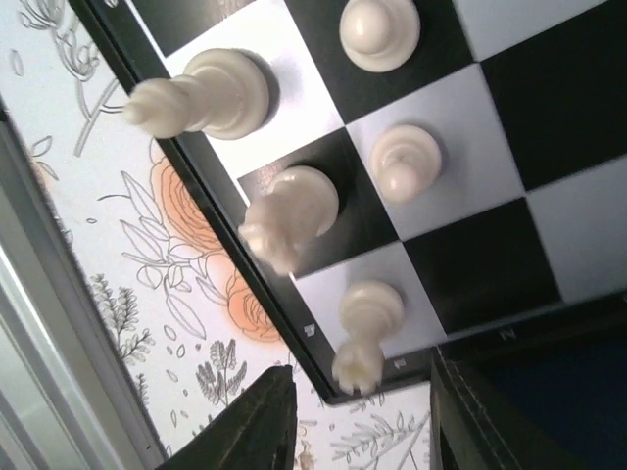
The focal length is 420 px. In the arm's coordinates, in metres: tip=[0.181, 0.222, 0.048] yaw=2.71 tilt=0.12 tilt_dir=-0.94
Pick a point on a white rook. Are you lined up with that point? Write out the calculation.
White rook: at (368, 328)
Where the gripper would land: (372, 386)
Offset right in the picture ≈ -0.002 m
Offset up in the picture ≈ 0.005 m
Picture right, in the arm's axes = (cos(yaw), sin(yaw)) = (cos(2.71), sin(2.71)) = (-0.908, 0.418)
Picture up, in the arm's axes = (-sin(yaw), cos(yaw)) = (-0.418, -0.908)
Move = offset right × picture right + offset up × picture up = -0.002 × (-0.908, 0.418) + 0.005 × (-0.418, -0.908) = (0.000, -0.005) m
New position = tip + move = (0.181, 0.222) + (0.000, -0.005) = (0.181, 0.217) m
Length of the move = √(0.000² + (-0.005)²) = 0.005 m
Lined up (within 0.02 m)? 0.005 < 0.02, so yes
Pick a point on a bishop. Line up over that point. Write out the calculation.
Bishop: at (201, 99)
Where the gripper would land: (372, 386)
Offset right in the picture ≈ -0.031 m
Offset up in the picture ≈ 0.063 m
Picture right, in the arm's axes = (cos(yaw), sin(yaw)) = (cos(2.71), sin(2.71)) = (-0.908, 0.418)
Picture up, in the arm's axes = (-sin(yaw), cos(yaw)) = (-0.418, -0.908)
Move = offset right × picture right + offset up × picture up = -0.031 × (-0.908, 0.418) + 0.063 × (-0.418, -0.908) = (0.002, -0.070) m
New position = tip + move = (0.181, 0.222) + (0.002, -0.070) = (0.183, 0.152) m
Length of the move = √(0.002² + (-0.070)²) = 0.070 m
Lined up before moving (within 0.02 m)? 0.070 ≥ 0.02, so no
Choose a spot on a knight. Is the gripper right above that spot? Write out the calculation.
Knight: at (288, 211)
Where the gripper would land: (372, 386)
Offset right in the picture ≈ -0.017 m
Offset up in the picture ≈ 0.039 m
Picture right, in the arm's axes = (cos(yaw), sin(yaw)) = (cos(2.71), sin(2.71)) = (-0.908, 0.418)
Picture up, in the arm's axes = (-sin(yaw), cos(yaw)) = (-0.418, -0.908)
Move = offset right × picture right + offset up × picture up = -0.017 × (-0.908, 0.418) + 0.039 × (-0.418, -0.908) = (-0.001, -0.043) m
New position = tip + move = (0.181, 0.222) + (-0.001, -0.043) = (0.180, 0.179) m
Length of the move = √((-0.001)² + (-0.043)²) = 0.043 m
Lined up (within 0.02 m)? 0.043 ≥ 0.02, so no
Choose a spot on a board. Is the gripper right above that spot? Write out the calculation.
Board: at (611, 225)
Where the gripper would land: (372, 386)
Offset right in the picture ≈ 0.055 m
Offset up in the picture ≈ 0.032 m
Picture right, in the arm's axes = (cos(yaw), sin(yaw)) = (cos(2.71), sin(2.71)) = (-0.908, 0.418)
Picture up, in the arm's axes = (-sin(yaw), cos(yaw)) = (-0.418, -0.908)
Move = offset right × picture right + offset up × picture up = 0.055 × (-0.908, 0.418) + 0.032 × (-0.418, -0.908) = (-0.063, -0.006) m
New position = tip + move = (0.181, 0.222) + (-0.063, -0.006) = (0.118, 0.216) m
Length of the move = √((-0.063)² + (-0.006)²) = 0.063 m
Lined up (within 0.02 m)? 0.063 ≥ 0.02, so no
